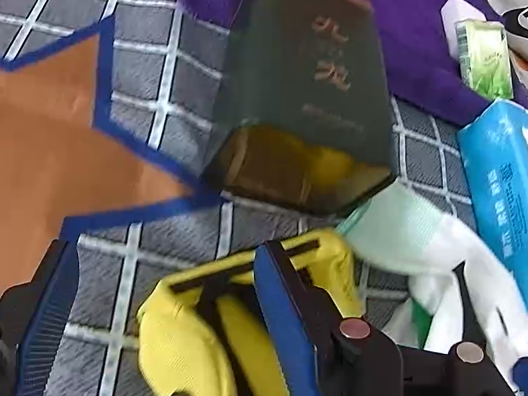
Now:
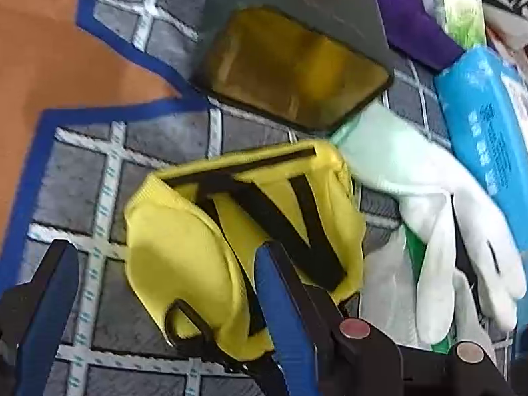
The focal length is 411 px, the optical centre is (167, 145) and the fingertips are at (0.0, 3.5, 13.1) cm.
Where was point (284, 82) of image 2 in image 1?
[295, 171]
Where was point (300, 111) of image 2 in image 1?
[310, 196]
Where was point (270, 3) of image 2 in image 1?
[268, 121]
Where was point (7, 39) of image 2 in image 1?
[29, 145]
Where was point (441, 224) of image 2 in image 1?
[448, 298]
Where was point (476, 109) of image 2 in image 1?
[495, 167]
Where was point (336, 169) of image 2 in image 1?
[338, 260]
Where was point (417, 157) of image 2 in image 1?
[427, 233]
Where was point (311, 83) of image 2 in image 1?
[321, 168]
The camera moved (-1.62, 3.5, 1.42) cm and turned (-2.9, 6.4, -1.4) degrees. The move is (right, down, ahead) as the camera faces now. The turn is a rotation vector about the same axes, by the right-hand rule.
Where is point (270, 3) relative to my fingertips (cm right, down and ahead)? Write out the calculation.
Match in image 1: (268, 121)
Lens distortion: too large to triangulate
Depth ≈ 14.2 cm
Right of the camera ≈ 3.8 cm
Down from the camera ≈ -5.2 cm
Offset = (right, down, depth) - fingertips = (3.8, -5.2, 14.2) - (0.0, 3.5, 13.1) = (3.8, -8.7, 1.1) cm
Between the fingers? no
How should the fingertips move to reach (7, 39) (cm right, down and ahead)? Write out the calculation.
Match in image 1: (29, 145)
Lens distortion: too large to triangulate
Depth ≈ 16.4 cm
Right of the camera ≈ -6.9 cm
Down from the camera ≈ -4.6 cm
Offset = (right, down, depth) - fingertips = (-6.9, -4.6, 16.4) - (0.0, 3.5, 13.1) = (-6.9, -8.1, 3.3) cm
Between the fingers? no
